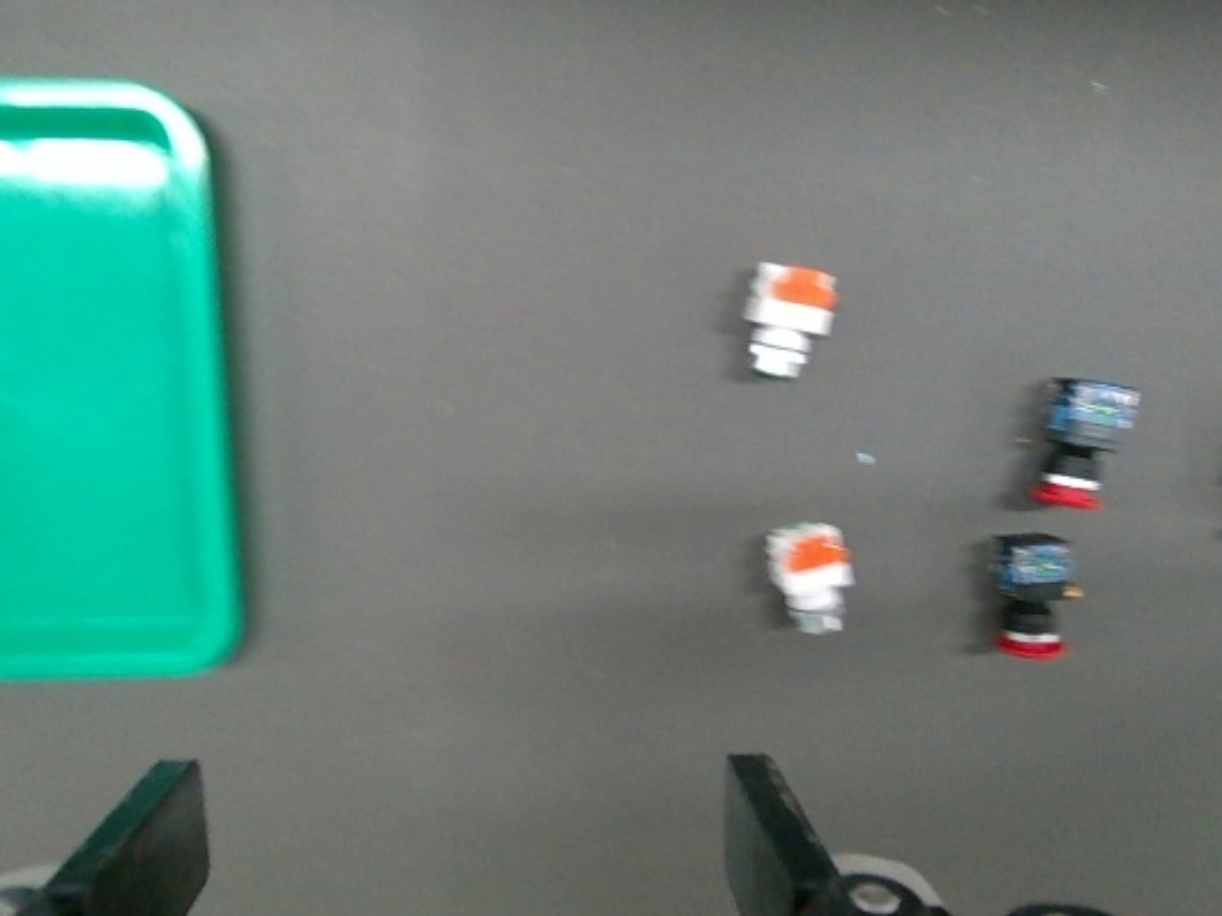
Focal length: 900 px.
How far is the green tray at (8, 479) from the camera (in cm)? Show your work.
True size ≈ 33.7 cm
Edge pixels: (10, 81), (10, 677)
Size in pixels = 677 - 81 = 596 px
Distance = focal length · true size / size in pixels = 900 · 33.7 / 596 = 50.9 cm
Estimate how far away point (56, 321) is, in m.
0.508
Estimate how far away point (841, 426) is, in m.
0.552
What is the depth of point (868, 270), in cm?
53.2
